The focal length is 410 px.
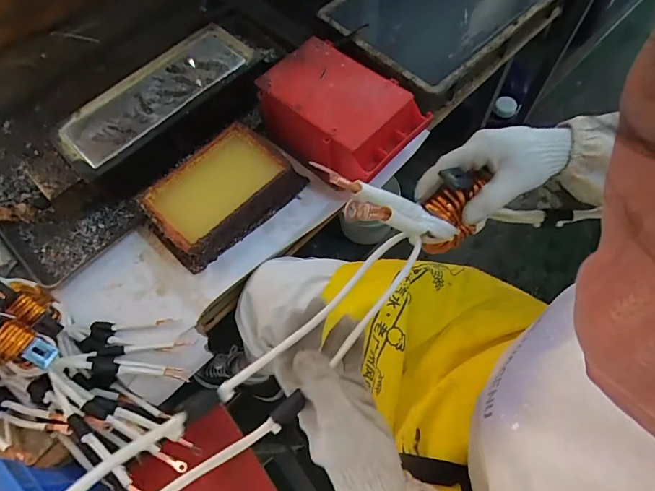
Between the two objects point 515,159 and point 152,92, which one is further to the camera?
point 152,92

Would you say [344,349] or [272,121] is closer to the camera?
[344,349]

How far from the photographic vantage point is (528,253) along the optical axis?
1.39 metres

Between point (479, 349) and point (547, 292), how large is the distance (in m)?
1.09

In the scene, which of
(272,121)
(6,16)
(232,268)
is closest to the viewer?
(232,268)

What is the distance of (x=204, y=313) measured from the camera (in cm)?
57.1

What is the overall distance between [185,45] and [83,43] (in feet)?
0.95

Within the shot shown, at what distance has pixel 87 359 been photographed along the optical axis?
0.51 m

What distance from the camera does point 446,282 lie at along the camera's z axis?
0.53 meters

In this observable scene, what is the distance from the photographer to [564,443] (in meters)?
0.22

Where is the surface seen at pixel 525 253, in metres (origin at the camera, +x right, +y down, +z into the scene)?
(0.672, 0.026, 1.384)

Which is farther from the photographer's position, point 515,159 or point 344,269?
point 344,269

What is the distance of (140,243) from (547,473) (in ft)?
1.94

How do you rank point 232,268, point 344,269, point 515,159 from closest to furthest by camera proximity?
point 515,159, point 344,269, point 232,268

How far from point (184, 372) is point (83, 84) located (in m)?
0.59

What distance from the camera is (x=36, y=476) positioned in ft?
1.45

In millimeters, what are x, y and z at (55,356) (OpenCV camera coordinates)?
(-333, 135, 497)

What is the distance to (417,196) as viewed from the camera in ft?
1.41

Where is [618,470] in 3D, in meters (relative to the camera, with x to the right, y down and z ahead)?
(0.132, 0.102, 0.185)

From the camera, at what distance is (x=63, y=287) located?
0.60 m

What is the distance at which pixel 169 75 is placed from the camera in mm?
667

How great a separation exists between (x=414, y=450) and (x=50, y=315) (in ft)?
1.63

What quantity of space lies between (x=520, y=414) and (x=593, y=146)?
27.6 centimetres
